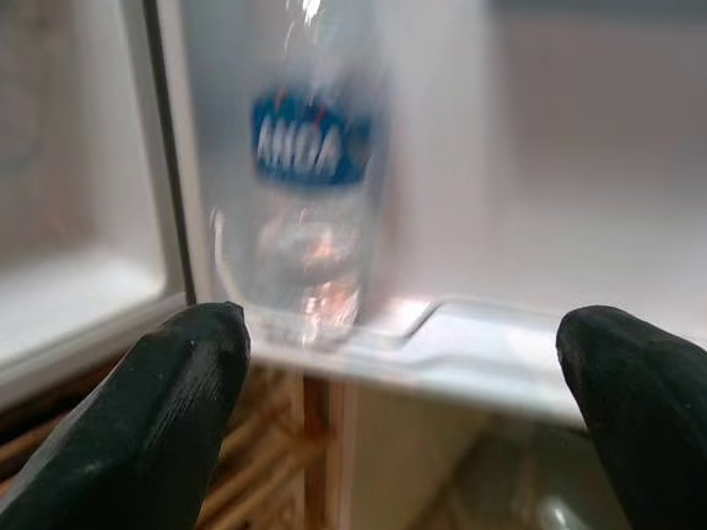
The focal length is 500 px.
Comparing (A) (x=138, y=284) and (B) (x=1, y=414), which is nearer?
(B) (x=1, y=414)

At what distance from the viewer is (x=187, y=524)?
7.3 centimetres

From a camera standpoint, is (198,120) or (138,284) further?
(138,284)

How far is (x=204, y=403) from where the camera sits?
76 millimetres

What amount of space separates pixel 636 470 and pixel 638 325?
0.078 ft

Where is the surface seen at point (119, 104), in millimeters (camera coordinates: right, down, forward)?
(-152, -105, 331)

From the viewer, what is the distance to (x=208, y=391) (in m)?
0.077

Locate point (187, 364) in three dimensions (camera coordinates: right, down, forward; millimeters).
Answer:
(-23, 14, 70)

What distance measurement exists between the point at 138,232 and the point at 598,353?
1.194 ft

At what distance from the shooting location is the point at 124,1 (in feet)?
0.934

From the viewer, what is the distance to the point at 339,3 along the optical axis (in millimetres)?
226

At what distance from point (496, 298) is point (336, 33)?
17.7 cm

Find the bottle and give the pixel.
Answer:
[316,199]

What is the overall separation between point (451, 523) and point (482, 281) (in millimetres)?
755

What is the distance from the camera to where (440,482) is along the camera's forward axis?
0.855m

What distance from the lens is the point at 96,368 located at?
0.335 metres

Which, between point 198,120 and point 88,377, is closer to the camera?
point 198,120

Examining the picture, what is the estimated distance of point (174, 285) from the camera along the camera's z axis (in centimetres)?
37.0
